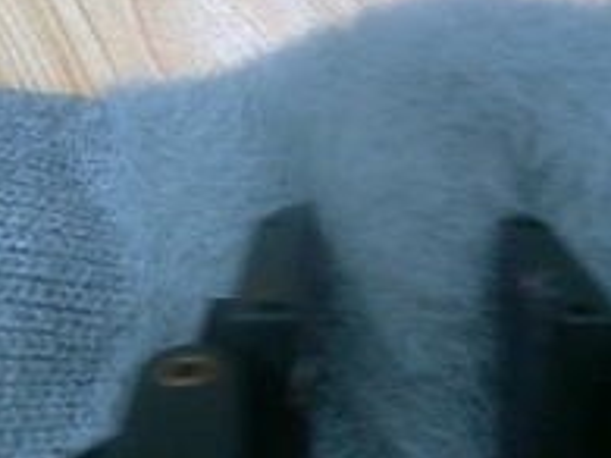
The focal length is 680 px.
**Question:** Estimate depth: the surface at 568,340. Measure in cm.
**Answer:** 7.4

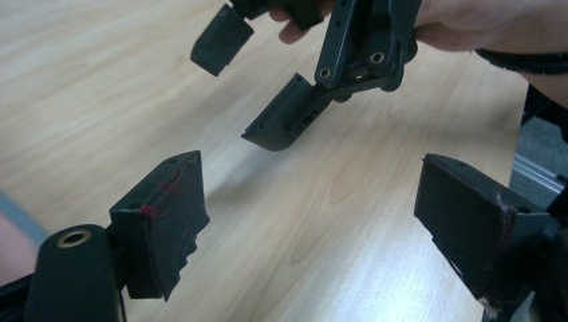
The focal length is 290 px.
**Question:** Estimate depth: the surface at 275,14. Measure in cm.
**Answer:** 18.4

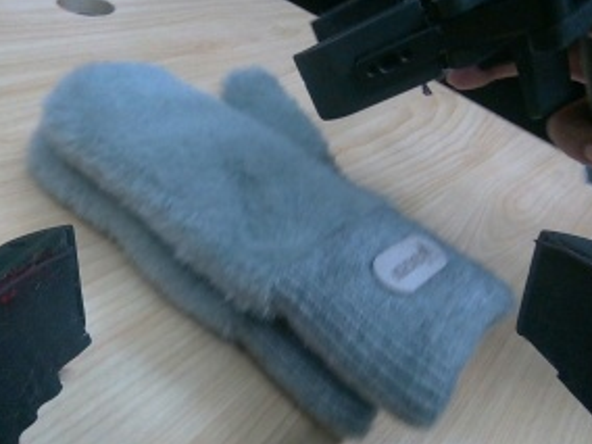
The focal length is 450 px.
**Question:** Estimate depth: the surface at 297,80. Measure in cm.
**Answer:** 39.8

